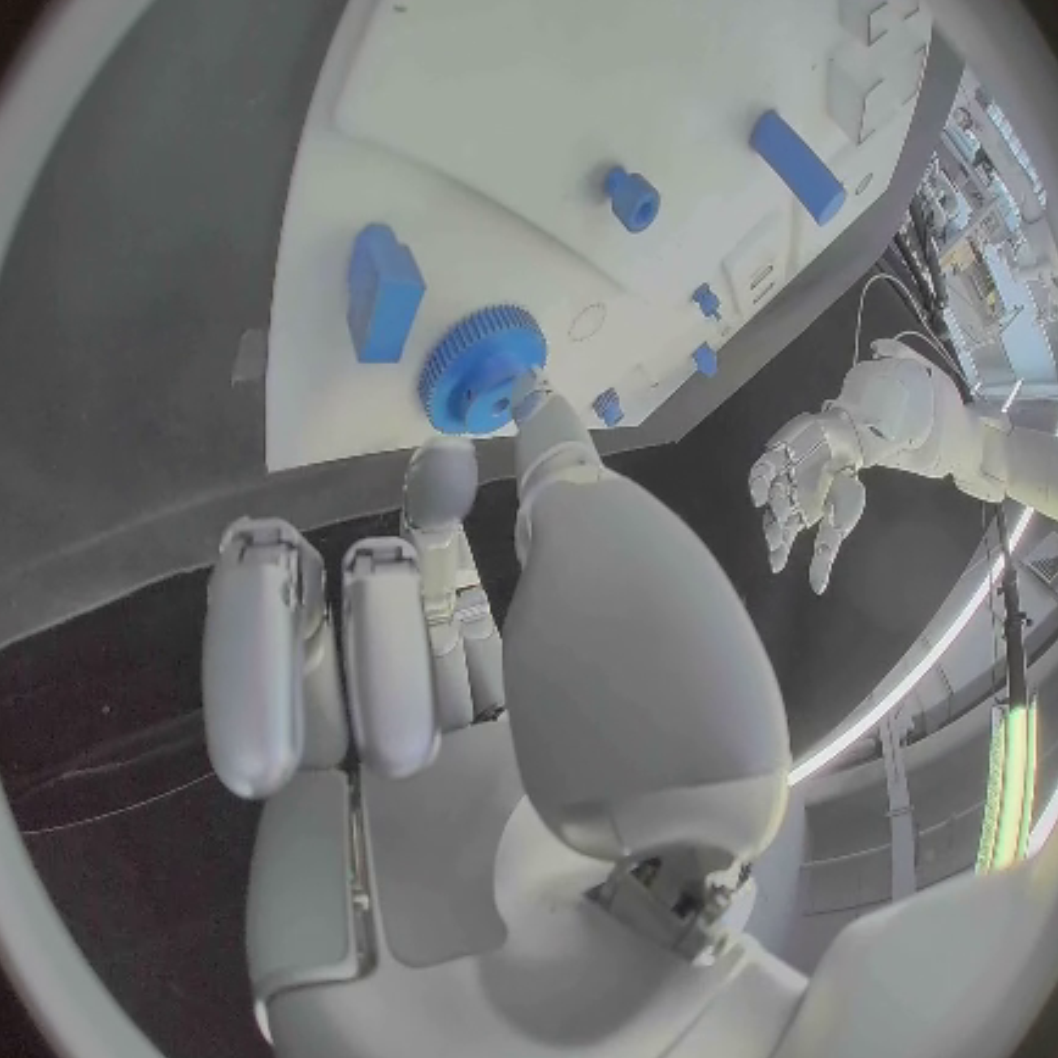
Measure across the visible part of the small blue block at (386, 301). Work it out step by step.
Physical span ≈ 3.1 cm
Opposite edges: (386, 225), (386, 362)
Span in the image = 362 − 225 = 137 px
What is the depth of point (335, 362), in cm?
9.9
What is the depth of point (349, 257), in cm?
7.2
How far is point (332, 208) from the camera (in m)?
0.058
